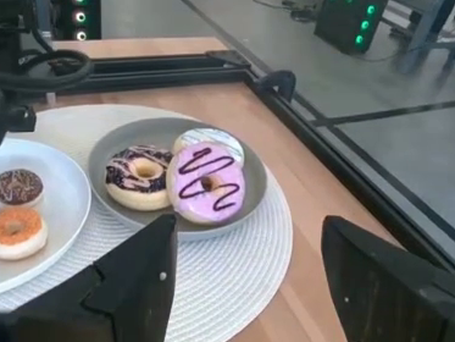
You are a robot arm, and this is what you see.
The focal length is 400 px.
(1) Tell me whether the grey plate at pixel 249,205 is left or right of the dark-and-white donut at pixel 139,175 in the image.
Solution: right
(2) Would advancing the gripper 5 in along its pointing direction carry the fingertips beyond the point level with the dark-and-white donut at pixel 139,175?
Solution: No.
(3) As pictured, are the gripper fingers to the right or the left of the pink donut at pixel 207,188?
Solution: right
